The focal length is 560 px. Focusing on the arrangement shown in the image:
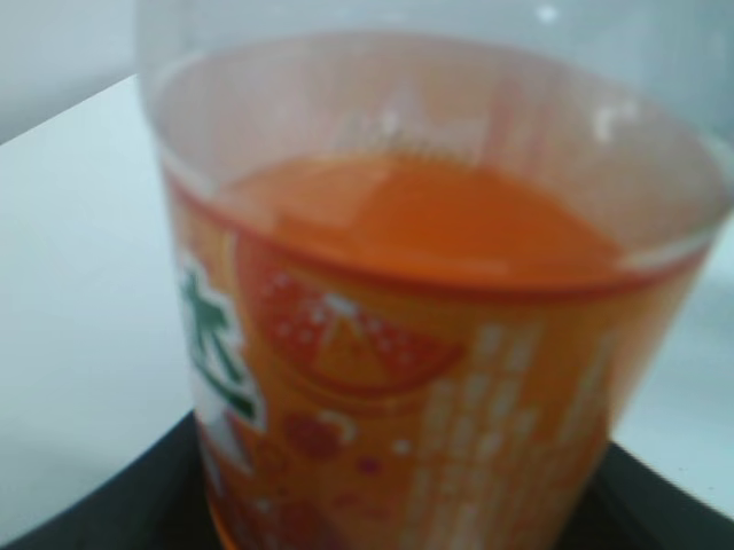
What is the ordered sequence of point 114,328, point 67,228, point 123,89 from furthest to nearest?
point 123,89
point 67,228
point 114,328

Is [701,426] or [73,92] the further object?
[73,92]

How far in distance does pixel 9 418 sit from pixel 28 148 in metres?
0.24

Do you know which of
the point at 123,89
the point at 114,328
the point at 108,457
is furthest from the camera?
the point at 123,89

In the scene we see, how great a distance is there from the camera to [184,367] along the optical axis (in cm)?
26.1

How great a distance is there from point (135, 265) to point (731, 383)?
310 millimetres

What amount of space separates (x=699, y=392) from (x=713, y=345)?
1.50 inches

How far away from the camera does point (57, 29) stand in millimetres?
466

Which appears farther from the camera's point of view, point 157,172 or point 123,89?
point 123,89

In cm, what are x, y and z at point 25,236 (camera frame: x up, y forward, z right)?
(1.1, 32.8, -19.6)

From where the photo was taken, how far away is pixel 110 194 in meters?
0.36

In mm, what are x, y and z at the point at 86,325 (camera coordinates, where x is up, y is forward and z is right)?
(-34, 276, -136)

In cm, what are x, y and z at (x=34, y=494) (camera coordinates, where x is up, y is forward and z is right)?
(-8.8, 21.1, -12.3)

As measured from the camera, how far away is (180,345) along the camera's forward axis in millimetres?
271

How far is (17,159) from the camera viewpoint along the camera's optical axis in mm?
391

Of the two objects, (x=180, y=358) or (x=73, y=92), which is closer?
(x=180, y=358)

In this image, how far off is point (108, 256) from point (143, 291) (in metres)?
0.04

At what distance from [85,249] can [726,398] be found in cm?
33.9

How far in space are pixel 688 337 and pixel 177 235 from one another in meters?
0.28

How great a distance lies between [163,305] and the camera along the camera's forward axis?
11.44 inches

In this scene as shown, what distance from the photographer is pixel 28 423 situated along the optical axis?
234 mm

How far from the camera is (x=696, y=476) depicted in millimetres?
233

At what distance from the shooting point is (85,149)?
406mm
